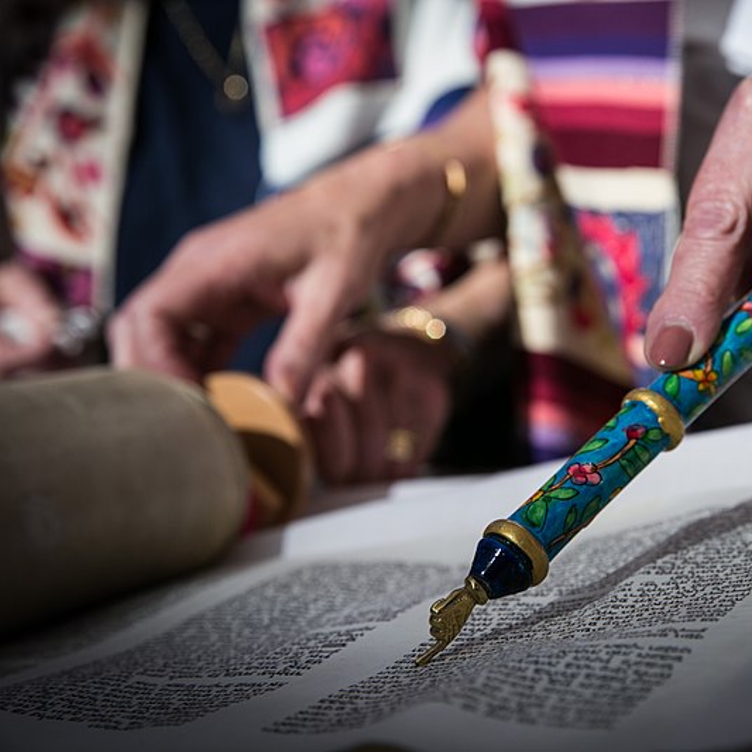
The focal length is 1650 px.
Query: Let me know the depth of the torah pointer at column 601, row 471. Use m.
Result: 0.480 m
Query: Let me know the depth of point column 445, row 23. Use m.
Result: 0.959 m
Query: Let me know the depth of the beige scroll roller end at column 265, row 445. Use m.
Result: 0.708 m
